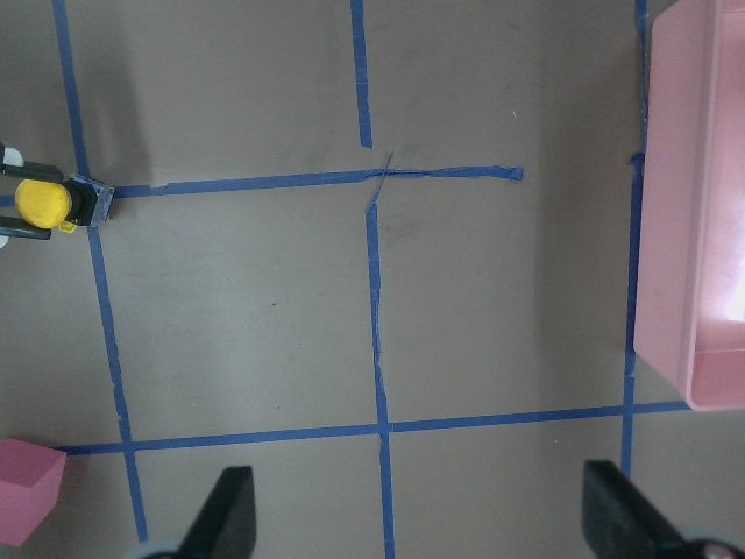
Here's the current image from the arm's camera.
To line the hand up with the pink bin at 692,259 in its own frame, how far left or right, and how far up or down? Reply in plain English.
In the end effector's frame, pointing the fingers straight at the pink bin at 692,259 calls for a shift of 0.218 m right and 0.049 m up.
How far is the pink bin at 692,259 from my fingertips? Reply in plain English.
The gap between the jaw tips and the pink bin at 692,259 is about 0.331 m.
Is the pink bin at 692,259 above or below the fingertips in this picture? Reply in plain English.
The pink bin at 692,259 appears above the fingertips in the picture.
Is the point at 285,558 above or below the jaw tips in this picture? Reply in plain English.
The point at 285,558 appears below the jaw tips in the picture.
